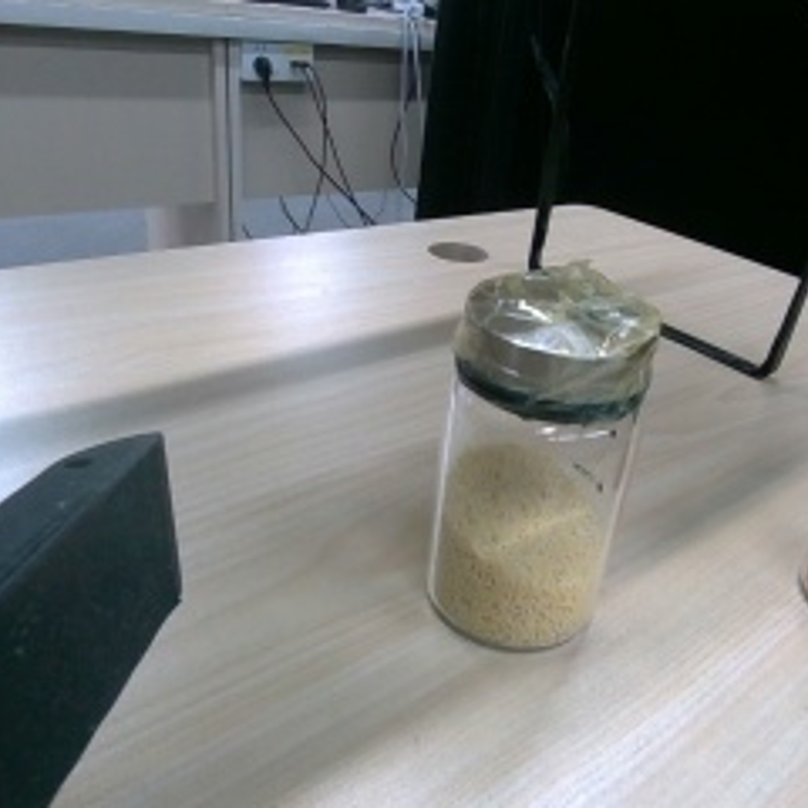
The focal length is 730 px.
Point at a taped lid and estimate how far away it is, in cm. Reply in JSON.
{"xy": [557, 338], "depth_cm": 18.9}
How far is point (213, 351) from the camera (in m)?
0.39
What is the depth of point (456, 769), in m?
0.20
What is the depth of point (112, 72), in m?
1.43
